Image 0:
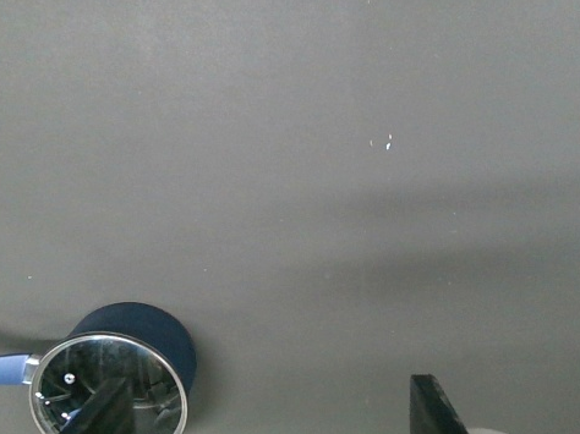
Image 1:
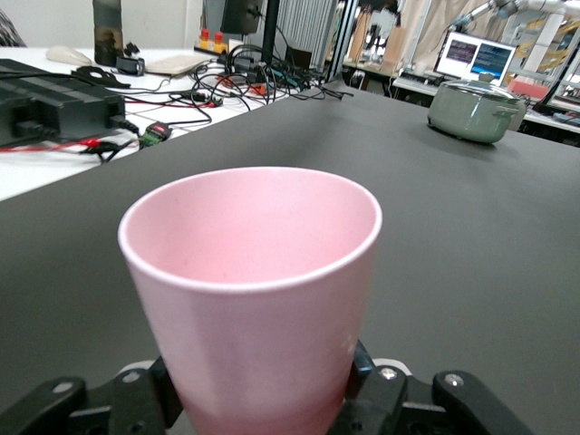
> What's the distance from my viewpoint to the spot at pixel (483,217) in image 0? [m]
The depth is 0.540 m.
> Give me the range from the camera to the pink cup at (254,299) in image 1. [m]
0.070 m or so.
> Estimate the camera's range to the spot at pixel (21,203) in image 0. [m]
0.548 m, roughly.
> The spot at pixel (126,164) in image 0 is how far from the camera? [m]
Its depth is about 0.533 m.
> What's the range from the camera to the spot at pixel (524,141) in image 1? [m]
Maybe 1.307 m.
